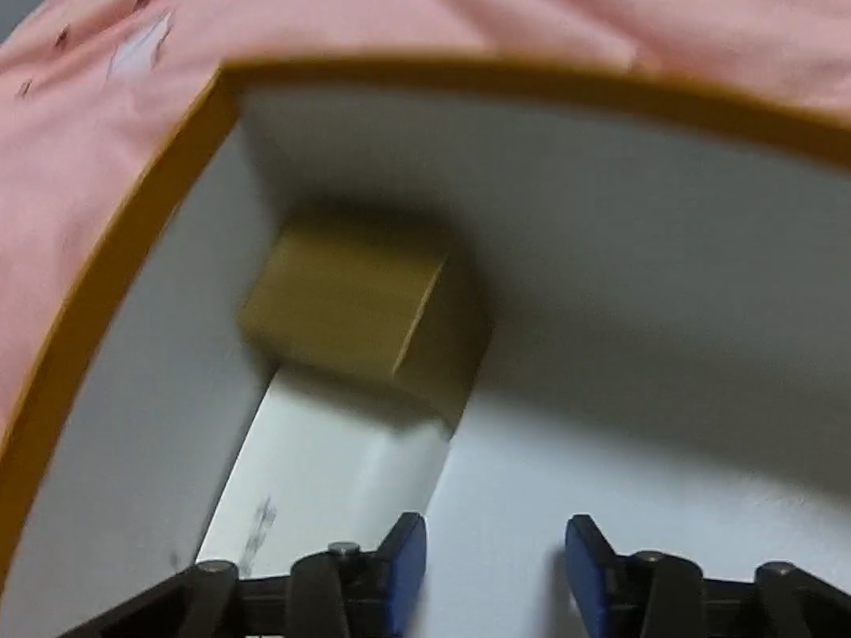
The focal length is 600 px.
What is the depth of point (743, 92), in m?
0.091
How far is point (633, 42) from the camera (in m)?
0.242
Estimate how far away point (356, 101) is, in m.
0.129
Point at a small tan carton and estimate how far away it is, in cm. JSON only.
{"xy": [356, 320], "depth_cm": 16.1}
